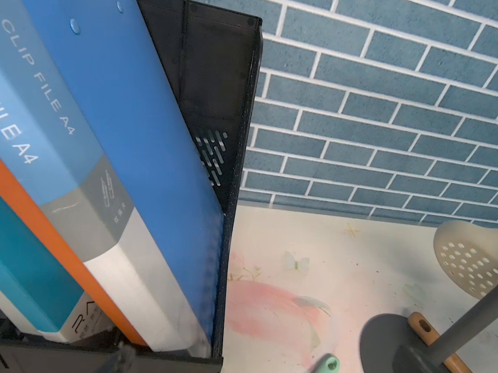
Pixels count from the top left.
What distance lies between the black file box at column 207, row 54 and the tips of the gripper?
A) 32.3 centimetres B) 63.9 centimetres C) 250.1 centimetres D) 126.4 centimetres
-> A
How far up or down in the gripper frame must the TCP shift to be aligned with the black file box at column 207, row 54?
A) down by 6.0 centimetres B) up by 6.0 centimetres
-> B
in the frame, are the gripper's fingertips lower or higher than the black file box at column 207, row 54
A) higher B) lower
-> B
